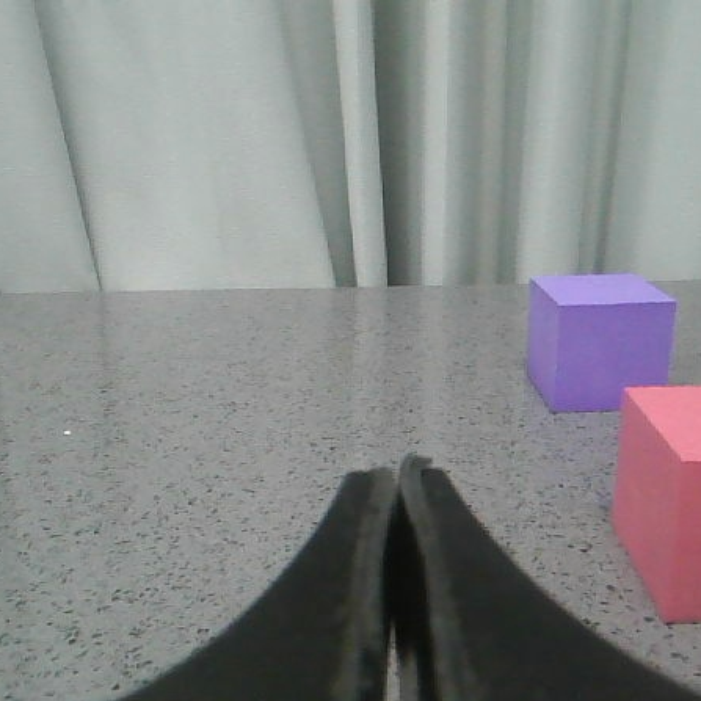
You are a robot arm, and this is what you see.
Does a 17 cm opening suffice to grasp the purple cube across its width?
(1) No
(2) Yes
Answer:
2
